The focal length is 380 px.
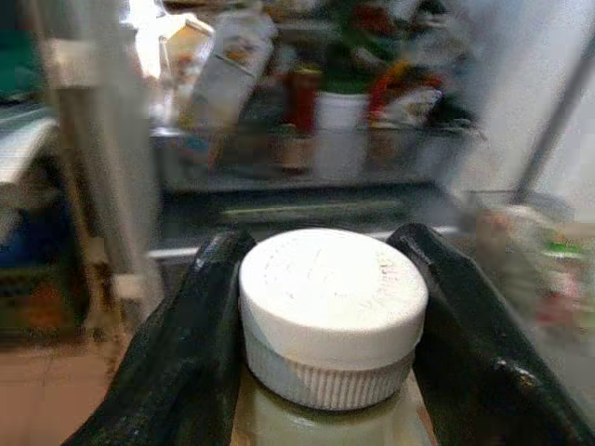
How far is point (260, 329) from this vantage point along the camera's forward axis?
6.4cm

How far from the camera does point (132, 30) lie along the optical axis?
43.9cm

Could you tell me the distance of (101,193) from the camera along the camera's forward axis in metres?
0.392

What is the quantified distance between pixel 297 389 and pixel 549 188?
19.17 inches

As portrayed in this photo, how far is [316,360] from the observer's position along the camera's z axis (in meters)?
0.061

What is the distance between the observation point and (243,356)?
0.238 feet

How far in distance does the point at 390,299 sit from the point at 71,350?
92.1 cm

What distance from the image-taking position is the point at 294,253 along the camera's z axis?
78 millimetres

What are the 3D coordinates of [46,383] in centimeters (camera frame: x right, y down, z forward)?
(-50.0, 33.2, 75.4)

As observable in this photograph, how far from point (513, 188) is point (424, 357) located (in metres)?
0.520

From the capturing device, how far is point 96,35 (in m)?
0.331

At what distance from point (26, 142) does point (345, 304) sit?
583mm

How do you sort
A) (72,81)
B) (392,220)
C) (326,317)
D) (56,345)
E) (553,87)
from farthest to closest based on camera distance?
(56,345), (392,220), (553,87), (72,81), (326,317)

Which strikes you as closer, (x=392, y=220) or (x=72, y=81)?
(x=72, y=81)

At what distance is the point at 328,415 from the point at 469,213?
421 millimetres

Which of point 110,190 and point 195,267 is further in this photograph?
point 110,190

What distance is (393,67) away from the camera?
1.834ft

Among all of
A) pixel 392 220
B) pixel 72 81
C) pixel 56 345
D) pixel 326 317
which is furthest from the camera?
pixel 56 345

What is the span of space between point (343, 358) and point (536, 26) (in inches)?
22.04

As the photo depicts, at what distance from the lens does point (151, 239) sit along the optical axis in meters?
0.478

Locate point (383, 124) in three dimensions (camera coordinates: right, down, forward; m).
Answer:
(0.129, -0.139, 0.563)

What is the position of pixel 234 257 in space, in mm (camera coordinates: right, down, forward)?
(-13, 8, 76)

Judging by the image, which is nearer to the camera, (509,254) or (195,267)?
(195,267)
